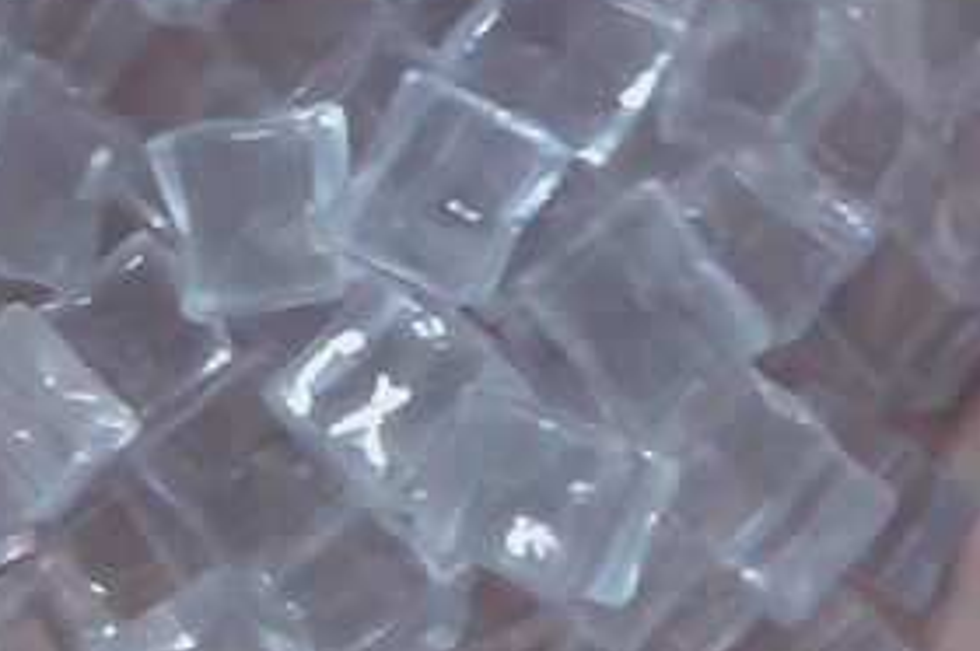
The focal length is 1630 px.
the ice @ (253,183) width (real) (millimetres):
20
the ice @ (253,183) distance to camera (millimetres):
204
